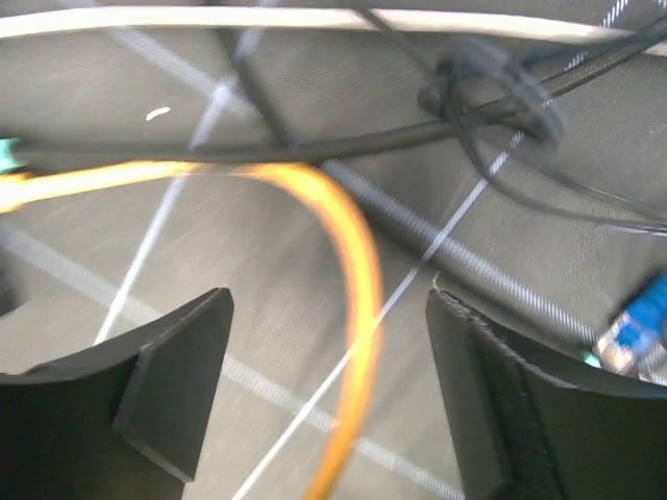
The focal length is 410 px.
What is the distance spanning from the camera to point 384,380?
0.196m

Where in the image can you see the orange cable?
(354, 271)

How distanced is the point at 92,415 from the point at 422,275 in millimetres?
135

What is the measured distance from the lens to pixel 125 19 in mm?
153

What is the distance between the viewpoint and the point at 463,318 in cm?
11.1

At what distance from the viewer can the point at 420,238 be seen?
171 millimetres

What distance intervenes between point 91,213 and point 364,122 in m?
0.128

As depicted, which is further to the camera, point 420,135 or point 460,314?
point 420,135

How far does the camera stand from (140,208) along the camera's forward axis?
7.05 inches

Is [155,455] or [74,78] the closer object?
[155,455]

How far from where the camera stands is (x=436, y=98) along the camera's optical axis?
0.153 metres

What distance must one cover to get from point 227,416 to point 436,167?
16.1cm

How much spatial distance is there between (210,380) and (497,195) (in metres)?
0.126

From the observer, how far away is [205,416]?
12.2 centimetres

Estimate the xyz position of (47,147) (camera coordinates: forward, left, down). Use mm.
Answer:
(174, 124, -44)

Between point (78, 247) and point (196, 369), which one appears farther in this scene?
point (78, 247)

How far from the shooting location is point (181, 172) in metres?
0.171

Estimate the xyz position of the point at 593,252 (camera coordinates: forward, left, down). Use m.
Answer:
(0.166, -0.106, 0.001)
